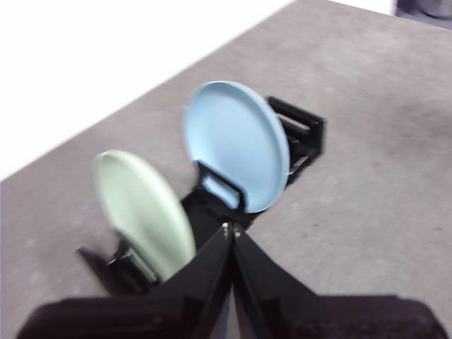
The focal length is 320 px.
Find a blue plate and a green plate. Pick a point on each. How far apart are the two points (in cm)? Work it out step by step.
Blue plate: at (234, 132), depth ≈ 47.6 cm
Green plate: at (142, 206), depth ≈ 44.7 cm
Difference in the image plane ≈ 16.8 cm
Depth difference = 47.6 − 44.7 = 2.9 cm
Distance = √(difference in the image plane² + depth difference²) = √(16.8² + 2.9²) = 17.0 cm
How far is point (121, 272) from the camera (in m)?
0.451
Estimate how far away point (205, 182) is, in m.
0.536
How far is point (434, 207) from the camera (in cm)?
46.6
